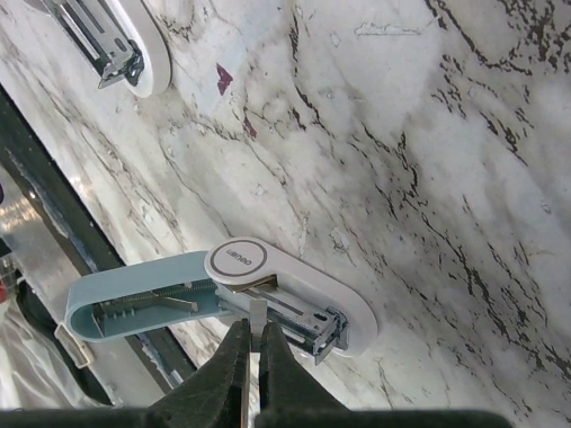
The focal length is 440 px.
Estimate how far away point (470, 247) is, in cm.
10.7
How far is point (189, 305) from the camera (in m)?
0.171
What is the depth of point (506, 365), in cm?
11.9
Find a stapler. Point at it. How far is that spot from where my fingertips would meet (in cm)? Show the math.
Where the fingertips would meet: at (262, 331), depth ≈ 14.9 cm
Stapler: at (322, 315), depth ≈ 15.0 cm
Forward = object depth - fingertip depth = 15.0 - 14.9 = 0.1 cm
Right of the fingertips ≈ 2.0 cm
Down from the fingertips ≈ -0.5 cm
Straight-line distance = sqrt(forward^2 + right^2 + down^2) = sqrt(0.1^2 + 2.0^2 + (-0.5)^2) = 2.1 cm
